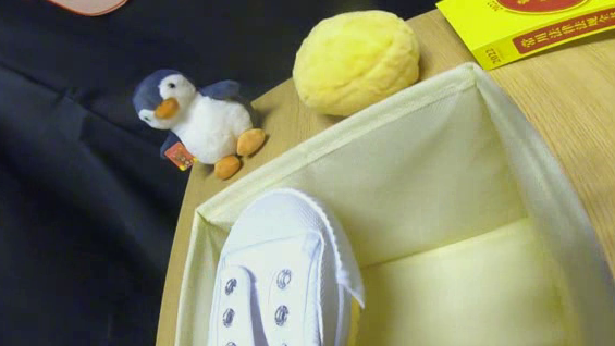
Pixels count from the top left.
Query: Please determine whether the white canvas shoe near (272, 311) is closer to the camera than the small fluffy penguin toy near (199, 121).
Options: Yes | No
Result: Yes
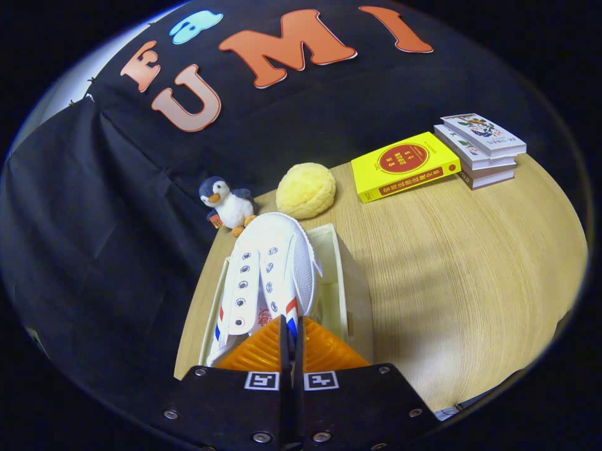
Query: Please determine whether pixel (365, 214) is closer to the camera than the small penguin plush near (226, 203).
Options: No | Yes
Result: Yes
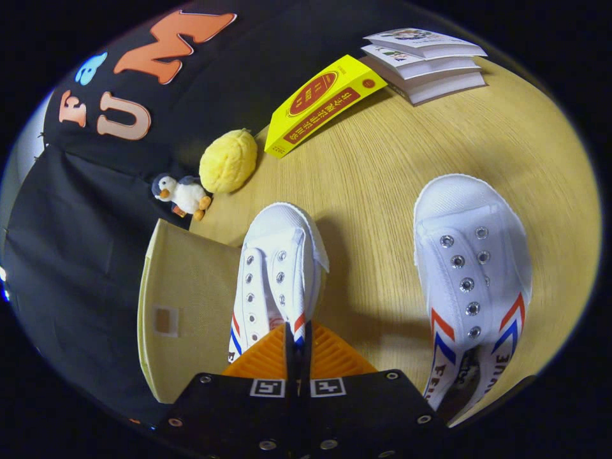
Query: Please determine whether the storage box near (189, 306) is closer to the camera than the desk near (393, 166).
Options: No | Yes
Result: Yes
